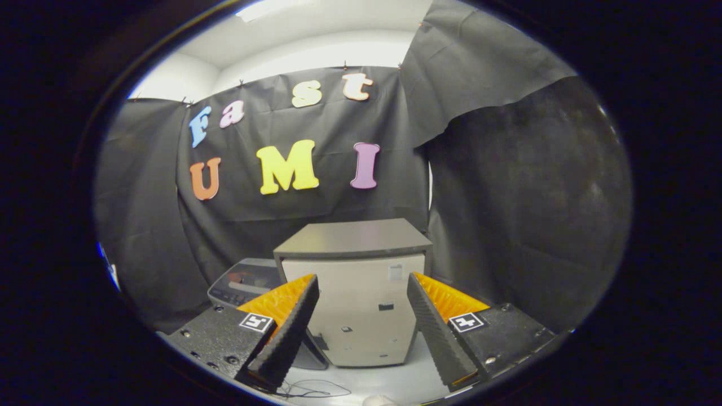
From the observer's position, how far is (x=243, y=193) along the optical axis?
1.662 ft

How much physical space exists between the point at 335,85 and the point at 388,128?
0.259 m

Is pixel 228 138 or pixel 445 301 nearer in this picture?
pixel 445 301

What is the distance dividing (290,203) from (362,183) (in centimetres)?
23.1

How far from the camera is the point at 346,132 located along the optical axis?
509 mm

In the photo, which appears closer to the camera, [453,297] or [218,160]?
[453,297]

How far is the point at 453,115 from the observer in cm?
46.0

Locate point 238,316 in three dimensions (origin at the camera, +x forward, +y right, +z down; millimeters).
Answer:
(58, -67, 67)

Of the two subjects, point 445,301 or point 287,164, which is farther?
point 287,164

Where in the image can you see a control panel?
[243, 286]

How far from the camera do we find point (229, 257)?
0.521 meters

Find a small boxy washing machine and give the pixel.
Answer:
(361, 321)

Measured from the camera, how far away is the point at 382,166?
53.2 centimetres

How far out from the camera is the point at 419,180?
21.38 inches

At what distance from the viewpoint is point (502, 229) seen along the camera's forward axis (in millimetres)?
474

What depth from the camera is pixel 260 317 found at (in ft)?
0.211

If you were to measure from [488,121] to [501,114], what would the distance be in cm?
6.3

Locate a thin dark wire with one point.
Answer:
[316,388]

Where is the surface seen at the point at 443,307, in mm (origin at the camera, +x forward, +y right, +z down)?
(87, 48, 73)

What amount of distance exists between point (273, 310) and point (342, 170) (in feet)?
1.593
